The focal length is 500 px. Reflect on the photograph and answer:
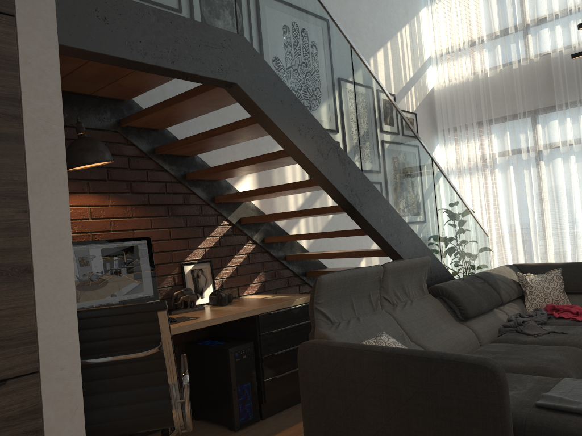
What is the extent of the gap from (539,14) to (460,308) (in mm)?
4370

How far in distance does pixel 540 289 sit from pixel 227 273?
8.54 feet

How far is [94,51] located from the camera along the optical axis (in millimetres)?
2001

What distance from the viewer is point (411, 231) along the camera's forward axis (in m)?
3.75

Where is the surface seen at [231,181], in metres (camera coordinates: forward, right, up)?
(4.07, -0.48, 0.30)

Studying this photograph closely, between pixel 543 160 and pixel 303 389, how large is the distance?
4776 millimetres

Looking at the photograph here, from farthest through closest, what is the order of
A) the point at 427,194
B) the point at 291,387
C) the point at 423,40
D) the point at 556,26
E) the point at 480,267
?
the point at 423,40
the point at 556,26
the point at 480,267
the point at 427,194
the point at 291,387

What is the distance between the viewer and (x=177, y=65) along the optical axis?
2295 millimetres

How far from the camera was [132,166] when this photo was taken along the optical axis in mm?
3430

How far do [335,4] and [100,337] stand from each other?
4.51 metres

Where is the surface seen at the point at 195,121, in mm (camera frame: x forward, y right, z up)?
(3854, -732, 737)

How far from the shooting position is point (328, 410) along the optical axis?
2501 mm

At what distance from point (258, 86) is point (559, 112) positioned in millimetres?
4529

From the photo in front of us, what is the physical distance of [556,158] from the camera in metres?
5.94

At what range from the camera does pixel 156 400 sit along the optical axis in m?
2.13

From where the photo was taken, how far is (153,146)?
140 inches

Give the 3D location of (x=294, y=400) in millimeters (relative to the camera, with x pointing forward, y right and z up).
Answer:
(3599, 26, -1305)

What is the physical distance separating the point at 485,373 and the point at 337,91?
1991mm

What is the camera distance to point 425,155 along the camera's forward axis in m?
4.12

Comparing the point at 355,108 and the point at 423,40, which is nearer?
the point at 355,108

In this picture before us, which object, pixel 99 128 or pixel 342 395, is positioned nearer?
pixel 342 395

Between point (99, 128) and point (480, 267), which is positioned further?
point (480, 267)

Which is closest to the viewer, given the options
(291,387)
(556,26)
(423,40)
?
(291,387)
